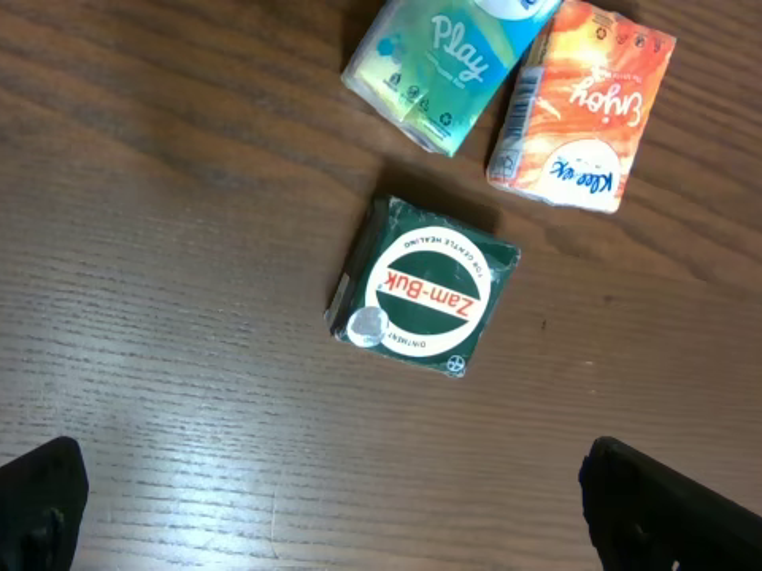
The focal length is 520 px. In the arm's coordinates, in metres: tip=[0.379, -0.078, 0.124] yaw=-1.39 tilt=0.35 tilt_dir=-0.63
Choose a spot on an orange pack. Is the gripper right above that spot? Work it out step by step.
Orange pack: pixel (591, 73)
Spot straight below the gripper: (248, 299)
Offset right in the image ≈ 0.131 m
Offset up in the image ≈ 0.093 m
Image right, in the arm's axes = (cos(yaw), sin(yaw)) = (cos(-1.39), sin(-1.39)) = (0.180, -0.984)
Image up, in the arm's axes = (-sin(yaw), cos(yaw)) = (0.984, 0.180)
Move = offset right * image right + offset up * image up = 0.131 * (0.180, -0.984) + 0.093 * (0.984, 0.180) = (0.115, -0.112) m
Goal = tip + move = (0.379, -0.078) + (0.115, -0.112) = (0.494, -0.190) m
Length of the move = sqrt(0.115^2 + (-0.112)^2) = 0.161 m
Lined up (within 0.02 m)? 0.161 >= 0.02, so no
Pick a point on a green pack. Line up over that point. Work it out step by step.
Green pack: pixel (429, 268)
Spot straight below the gripper: (248, 299)
Offset right in the image ≈ 0.068 m
Offset up in the image ≈ 0.016 m
Image right, in the arm's axes = (cos(yaw), sin(yaw)) = (cos(-1.39), sin(-1.39)) = (0.180, -0.984)
Image up, in the arm's axes = (-sin(yaw), cos(yaw)) = (0.984, 0.180)
Move = offset right * image right + offset up * image up = 0.068 * (0.180, -0.984) + 0.016 * (0.984, 0.180) = (0.028, -0.064) m
Goal = tip + move = (0.379, -0.078) + (0.028, -0.064) = (0.407, -0.142) m
Length of the move = sqrt(0.028^2 + (-0.064)^2) = 0.070 m
Lined up already (within 0.02 m)? 0.070 >= 0.02, so no
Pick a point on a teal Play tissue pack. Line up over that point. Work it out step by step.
Teal Play tissue pack: pixel (443, 46)
Spot straight below the gripper: (248, 299)
Offset right in the image ≈ 0.066 m
Offset up in the image ≈ 0.098 m
Image right, in the arm's axes = (cos(yaw), sin(yaw)) = (cos(-1.39), sin(-1.39)) = (0.180, -0.984)
Image up, in the arm's axes = (-sin(yaw), cos(yaw)) = (0.984, 0.180)
Move = offset right * image right + offset up * image up = 0.066 * (0.180, -0.984) + 0.098 * (0.984, 0.180) = (0.108, -0.047) m
Goal = tip + move = (0.379, -0.078) + (0.108, -0.047) = (0.487, -0.125) m
Length of the move = sqrt(0.108^2 + (-0.047)^2) = 0.118 m
Lined up already (within 0.02 m)? 0.118 >= 0.02, so no
